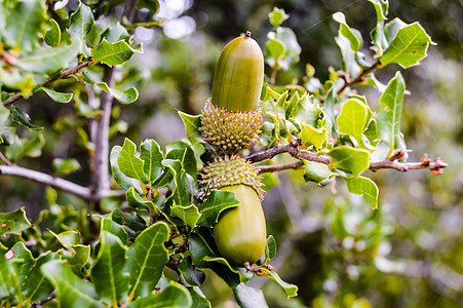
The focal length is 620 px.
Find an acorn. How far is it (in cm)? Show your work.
Location: (235, 98)
Edge pixels: (225, 153), (246, 32)
Apparent span = √((246 − 225)² + (153 − 32)²) = 123 px
Actual span ≈ 3.9 cm
Depth = focal length × actual span ÷ apparent span = 620 × 3.9 ÷ 123 = 19.7 cm
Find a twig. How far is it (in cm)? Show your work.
Location: (358, 76)
Edge pixels: (337, 91), (380, 62)
Apparent span = √((380 − 337)² + (91 − 62)²) = 52 px
Actual span ≈ 2.0 cm
Depth = focal length × actual span ÷ apparent span = 620 × 2.0 ÷ 52 = 23.8 cm
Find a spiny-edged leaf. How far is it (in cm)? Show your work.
Location: (391, 111)
Edge pixels: (390, 148), (397, 72)
Apparent span = √((397 − 390)² + (148 − 72)²) = 76 px
Actual span ≈ 2.3 cm
Depth = focal length × actual span ÷ apparent span = 620 × 2.3 ÷ 76 = 18.8 cm
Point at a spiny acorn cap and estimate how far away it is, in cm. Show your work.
Location: (229, 175)
Edge pixels: (201, 177), (260, 176)
Apparent span = √((260 − 201)² + (177 − 176)²) = 59 px
Actual span ≈ 1.8 cm
Depth = focal length × actual span ÷ apparent span = 620 × 1.8 ÷ 59 = 18.9 cm
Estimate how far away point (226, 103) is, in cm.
19.7
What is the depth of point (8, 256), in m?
0.174
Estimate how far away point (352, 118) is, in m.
0.177
